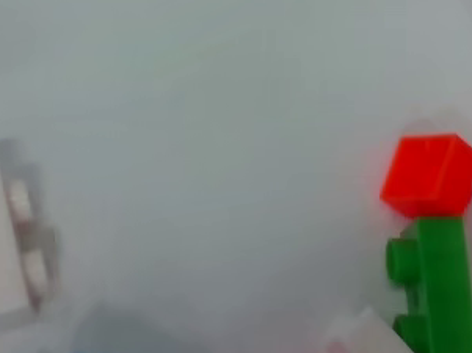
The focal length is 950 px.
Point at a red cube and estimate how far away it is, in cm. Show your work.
Position in the image: (432, 174)
Edges: (431, 135), (431, 217)
Span in the image = 217 - 135 = 82 px
Real span ≈ 1.8 cm
Depth = focal length * real span / span in the image = 950 * 1.8 / 82 = 20.9 cm
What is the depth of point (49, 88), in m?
0.22
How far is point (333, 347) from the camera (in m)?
0.20
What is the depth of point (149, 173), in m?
0.21
